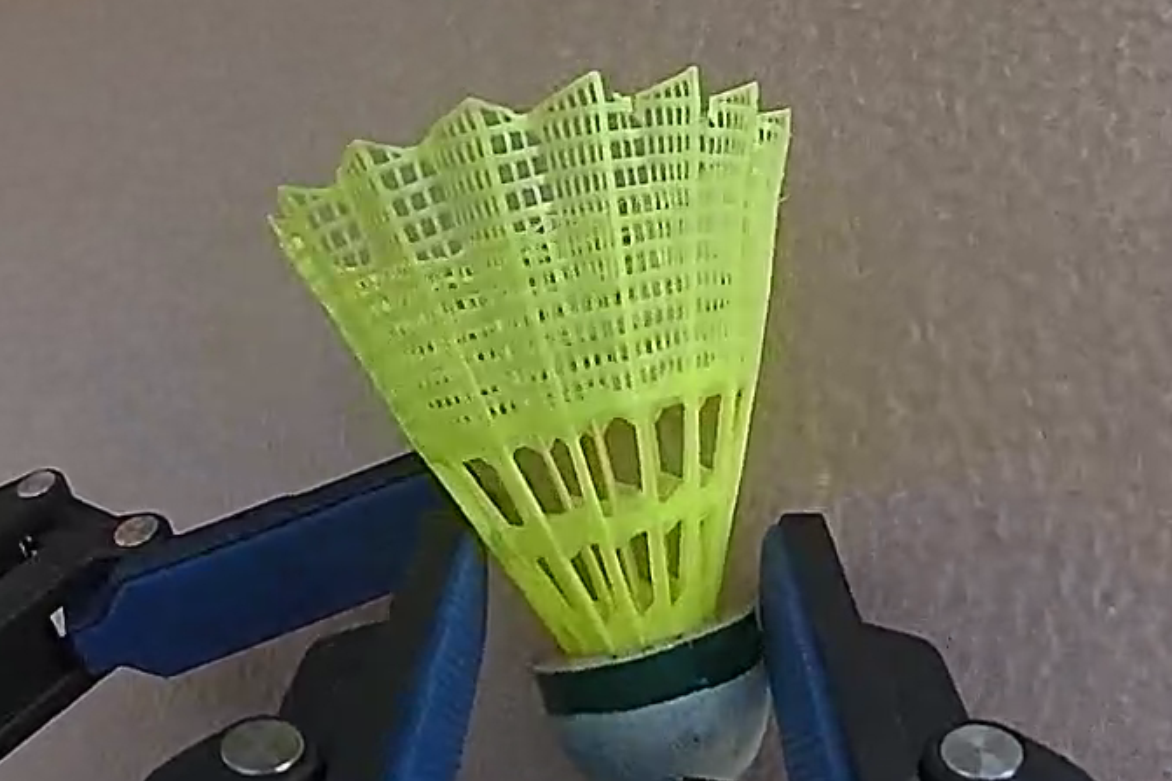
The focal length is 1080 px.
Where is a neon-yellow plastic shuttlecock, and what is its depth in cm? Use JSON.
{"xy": [549, 289], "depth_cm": 10.7}
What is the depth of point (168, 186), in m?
0.212
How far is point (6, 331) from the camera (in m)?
0.231
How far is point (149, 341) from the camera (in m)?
0.201
